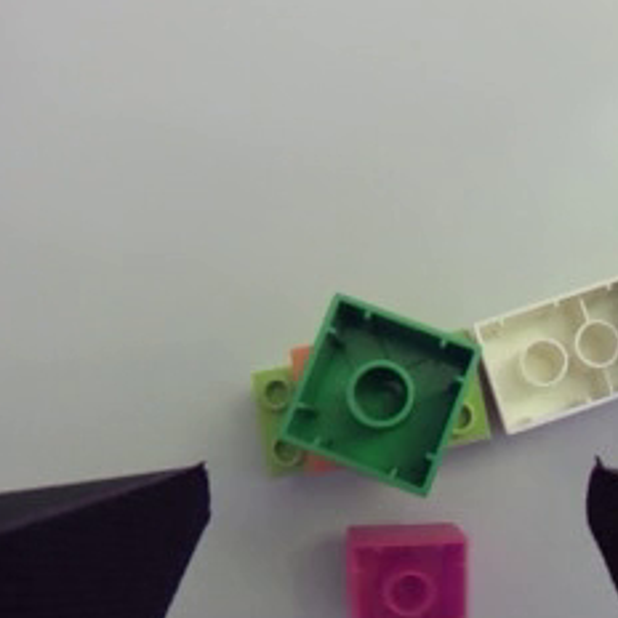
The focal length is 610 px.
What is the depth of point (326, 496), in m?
0.181
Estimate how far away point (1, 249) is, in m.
0.216
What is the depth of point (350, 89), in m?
0.206
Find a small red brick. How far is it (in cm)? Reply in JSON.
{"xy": [408, 587], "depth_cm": 15.1}
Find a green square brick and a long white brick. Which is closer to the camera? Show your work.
Green square brick: pixel (374, 392), depth ≈ 12.2 cm
Long white brick: pixel (582, 352), depth ≈ 16.0 cm
Compare the depths: 12.2 < 16.0
Answer: green square brick
